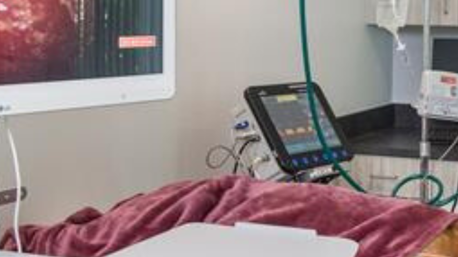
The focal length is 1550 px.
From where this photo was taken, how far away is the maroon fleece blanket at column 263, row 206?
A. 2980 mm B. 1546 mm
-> A. 2980 mm
